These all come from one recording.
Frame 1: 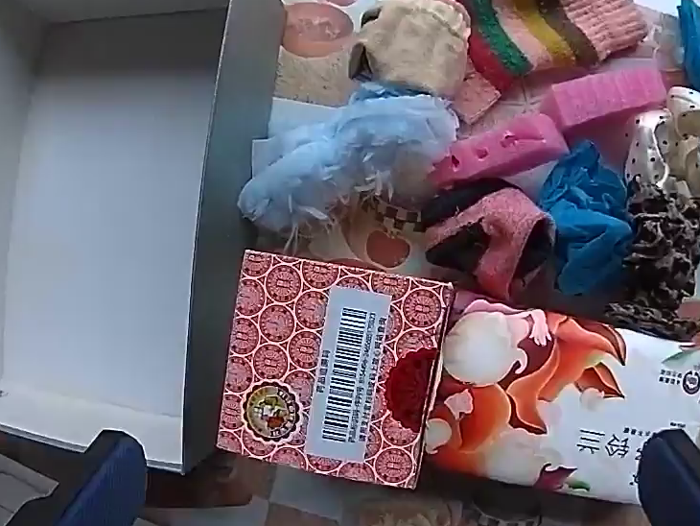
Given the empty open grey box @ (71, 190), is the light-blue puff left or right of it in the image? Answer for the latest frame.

Right.

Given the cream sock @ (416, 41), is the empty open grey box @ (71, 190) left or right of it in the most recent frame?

Left.

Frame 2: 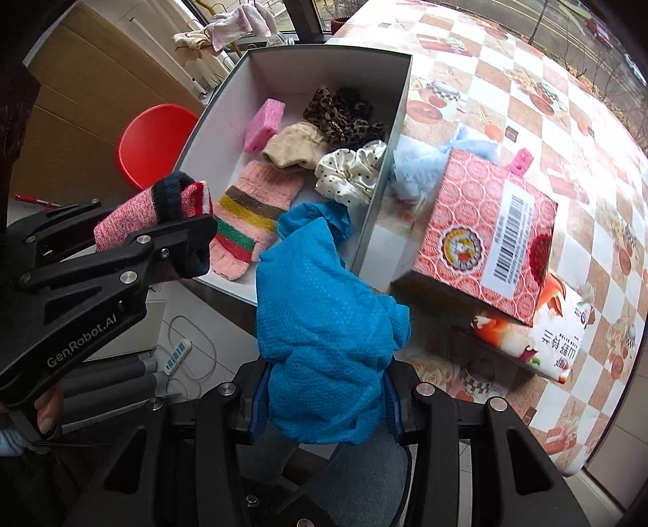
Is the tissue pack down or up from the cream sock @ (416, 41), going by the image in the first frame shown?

Down.

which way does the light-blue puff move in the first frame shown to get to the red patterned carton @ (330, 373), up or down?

Down.

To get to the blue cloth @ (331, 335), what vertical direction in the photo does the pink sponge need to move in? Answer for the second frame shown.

Down.

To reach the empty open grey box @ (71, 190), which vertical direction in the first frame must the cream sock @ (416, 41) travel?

Down.

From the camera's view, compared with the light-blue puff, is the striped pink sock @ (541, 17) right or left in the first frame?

Right.

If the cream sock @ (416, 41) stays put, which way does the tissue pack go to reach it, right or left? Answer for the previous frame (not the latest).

Left.

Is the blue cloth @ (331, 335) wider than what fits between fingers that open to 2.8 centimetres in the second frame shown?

Yes.

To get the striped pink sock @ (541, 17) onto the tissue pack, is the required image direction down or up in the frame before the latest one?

Down.

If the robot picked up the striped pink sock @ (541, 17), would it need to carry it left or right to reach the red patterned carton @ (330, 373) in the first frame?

Left.

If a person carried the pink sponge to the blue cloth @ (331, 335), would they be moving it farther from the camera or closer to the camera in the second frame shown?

Closer.

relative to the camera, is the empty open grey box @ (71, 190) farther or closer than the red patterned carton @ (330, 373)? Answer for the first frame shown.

Farther.

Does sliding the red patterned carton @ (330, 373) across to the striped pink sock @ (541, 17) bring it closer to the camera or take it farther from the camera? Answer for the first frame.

Farther.

